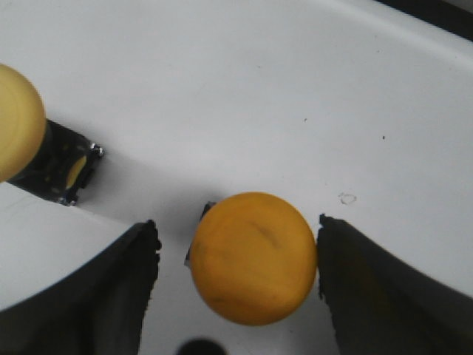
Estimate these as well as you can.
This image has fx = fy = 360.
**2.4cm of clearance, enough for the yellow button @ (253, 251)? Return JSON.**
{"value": false}

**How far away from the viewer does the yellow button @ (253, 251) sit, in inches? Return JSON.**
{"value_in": 4.2}

